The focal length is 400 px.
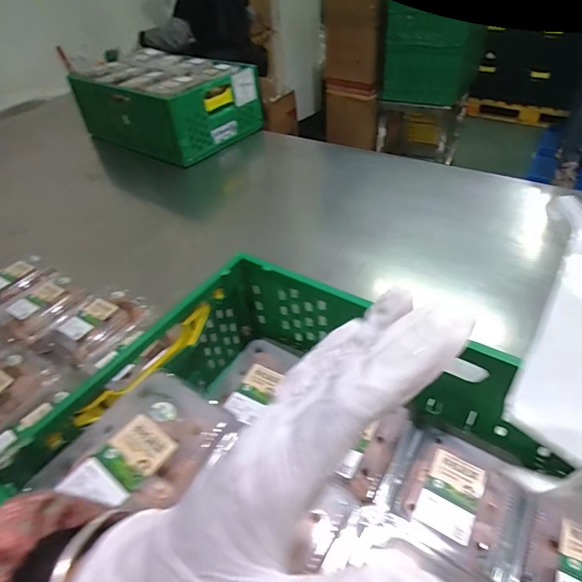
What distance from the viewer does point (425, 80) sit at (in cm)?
202.9

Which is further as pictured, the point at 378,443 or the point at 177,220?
the point at 177,220

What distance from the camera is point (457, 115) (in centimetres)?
244.0

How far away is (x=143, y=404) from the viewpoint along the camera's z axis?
1.340 ft

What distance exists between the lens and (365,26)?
84.76 inches

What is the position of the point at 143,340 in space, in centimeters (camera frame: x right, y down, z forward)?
(-17.7, 5.9, 47.7)

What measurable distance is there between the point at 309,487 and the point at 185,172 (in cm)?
130.9

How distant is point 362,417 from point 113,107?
1.430 metres

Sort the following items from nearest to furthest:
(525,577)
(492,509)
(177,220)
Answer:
(525,577), (492,509), (177,220)

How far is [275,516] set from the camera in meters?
0.130

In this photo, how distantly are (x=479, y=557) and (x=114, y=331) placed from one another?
62.7cm

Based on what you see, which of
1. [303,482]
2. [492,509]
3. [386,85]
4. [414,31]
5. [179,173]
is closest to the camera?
[303,482]

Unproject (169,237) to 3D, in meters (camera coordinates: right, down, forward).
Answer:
(-0.450, -0.199, 1.477)

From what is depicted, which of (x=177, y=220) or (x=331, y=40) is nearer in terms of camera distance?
(x=177, y=220)

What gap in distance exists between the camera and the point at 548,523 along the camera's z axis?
1.361 ft

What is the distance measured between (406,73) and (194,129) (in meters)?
1.345

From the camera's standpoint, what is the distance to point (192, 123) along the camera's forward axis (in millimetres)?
1207

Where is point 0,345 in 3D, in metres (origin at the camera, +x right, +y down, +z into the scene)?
(-0.517, 0.096, 0.707)

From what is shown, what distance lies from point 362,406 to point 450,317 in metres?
0.043

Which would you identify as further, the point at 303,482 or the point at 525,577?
the point at 525,577

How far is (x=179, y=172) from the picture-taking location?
1300 millimetres

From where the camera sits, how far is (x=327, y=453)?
129 mm

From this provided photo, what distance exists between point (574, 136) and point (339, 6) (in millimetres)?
1415
